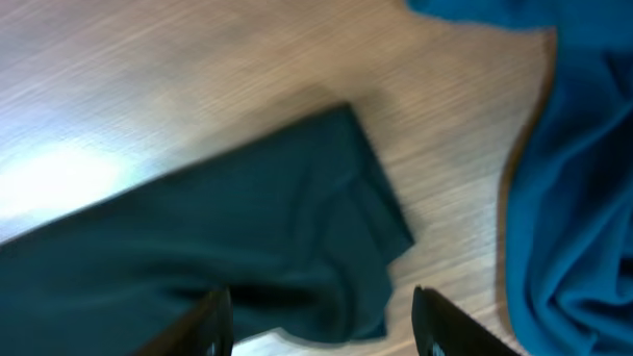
Left/right offset of the blue garment at 586,211 with respect to the end effector? Use mm.
Answer:
147 millimeters right
Is the blue garment at 586,211 beyond where the jaws end up after a 40 millimeters advance along their pointing direction? True or false?
Answer:
True
